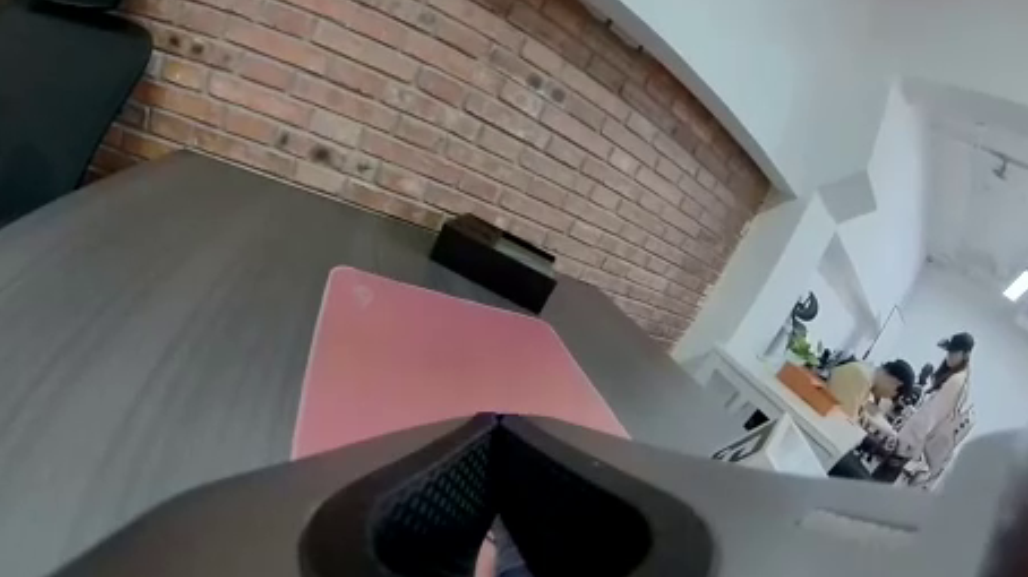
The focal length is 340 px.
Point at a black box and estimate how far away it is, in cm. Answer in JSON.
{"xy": [487, 256], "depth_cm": 65.3}
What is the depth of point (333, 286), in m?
0.429
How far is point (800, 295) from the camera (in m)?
1.272
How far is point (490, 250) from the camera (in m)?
0.649
